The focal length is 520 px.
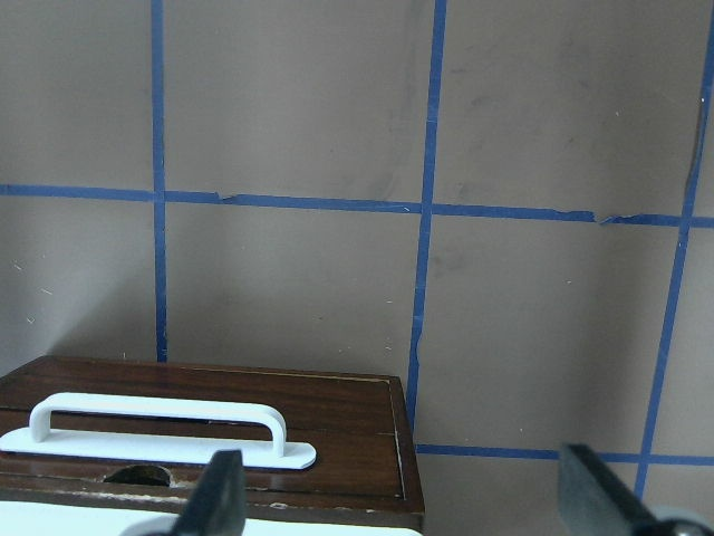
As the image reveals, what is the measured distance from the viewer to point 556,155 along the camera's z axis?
465 millimetres

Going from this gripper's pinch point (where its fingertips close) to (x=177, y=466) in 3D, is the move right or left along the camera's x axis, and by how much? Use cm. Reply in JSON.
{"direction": "left", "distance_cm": 12.9}

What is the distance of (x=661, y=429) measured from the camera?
1.680 feet

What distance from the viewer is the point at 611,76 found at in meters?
0.452

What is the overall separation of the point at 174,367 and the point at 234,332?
6.4 centimetres

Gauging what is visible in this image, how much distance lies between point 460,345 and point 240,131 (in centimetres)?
28.6

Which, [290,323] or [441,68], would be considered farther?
[290,323]

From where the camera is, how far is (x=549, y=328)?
49.4cm

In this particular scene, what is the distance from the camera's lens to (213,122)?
46.2 centimetres

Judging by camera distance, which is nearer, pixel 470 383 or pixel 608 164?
pixel 608 164

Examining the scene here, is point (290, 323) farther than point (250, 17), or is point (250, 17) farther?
point (290, 323)

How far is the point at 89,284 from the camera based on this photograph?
0.490 metres

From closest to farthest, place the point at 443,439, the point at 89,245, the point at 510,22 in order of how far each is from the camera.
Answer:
the point at 510,22
the point at 89,245
the point at 443,439

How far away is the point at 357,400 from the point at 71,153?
34.0 centimetres

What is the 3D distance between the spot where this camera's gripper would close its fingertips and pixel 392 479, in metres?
0.189

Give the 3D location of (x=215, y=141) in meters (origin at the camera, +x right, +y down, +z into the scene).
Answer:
(-0.133, -0.111, 0.465)

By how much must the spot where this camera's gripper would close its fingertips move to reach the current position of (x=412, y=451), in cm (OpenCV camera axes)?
(2.4, 7.2, 20.5)

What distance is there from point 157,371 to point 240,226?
15.5 centimetres

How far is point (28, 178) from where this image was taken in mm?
472

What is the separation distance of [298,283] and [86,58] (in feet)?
0.894

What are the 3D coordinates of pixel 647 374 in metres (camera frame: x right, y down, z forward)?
(0.277, 0.107, 0.502)

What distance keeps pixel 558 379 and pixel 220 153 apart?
1.265 feet

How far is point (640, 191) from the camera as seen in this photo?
1.541ft

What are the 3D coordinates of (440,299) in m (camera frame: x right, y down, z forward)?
(0.073, 0.033, 0.490)

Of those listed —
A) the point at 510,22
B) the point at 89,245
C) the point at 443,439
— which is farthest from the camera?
the point at 443,439

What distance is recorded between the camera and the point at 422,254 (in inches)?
18.98

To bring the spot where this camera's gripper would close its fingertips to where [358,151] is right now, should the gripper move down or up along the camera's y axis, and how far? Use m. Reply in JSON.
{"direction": "up", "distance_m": 0.162}
